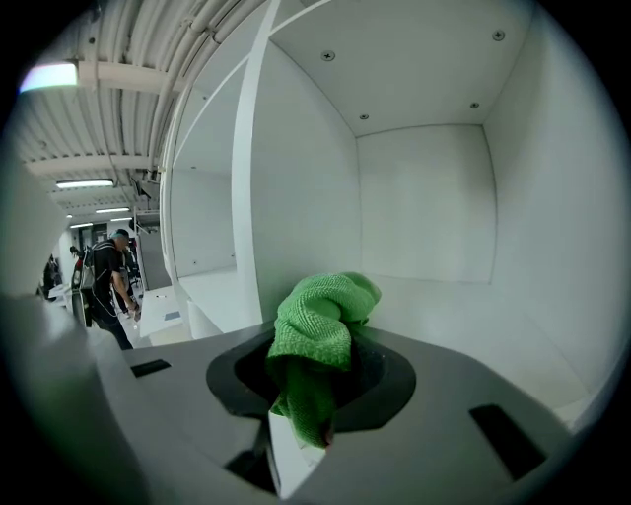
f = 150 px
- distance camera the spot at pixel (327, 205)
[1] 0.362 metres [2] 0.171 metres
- 2
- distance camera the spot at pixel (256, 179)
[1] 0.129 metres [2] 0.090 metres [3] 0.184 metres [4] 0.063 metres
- 2
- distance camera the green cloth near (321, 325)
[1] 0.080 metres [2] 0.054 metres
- 1
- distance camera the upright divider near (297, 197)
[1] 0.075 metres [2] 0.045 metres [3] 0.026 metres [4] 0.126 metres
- 4
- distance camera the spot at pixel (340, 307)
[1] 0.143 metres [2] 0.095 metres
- 2
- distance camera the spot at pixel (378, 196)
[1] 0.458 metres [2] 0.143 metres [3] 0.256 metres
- 3
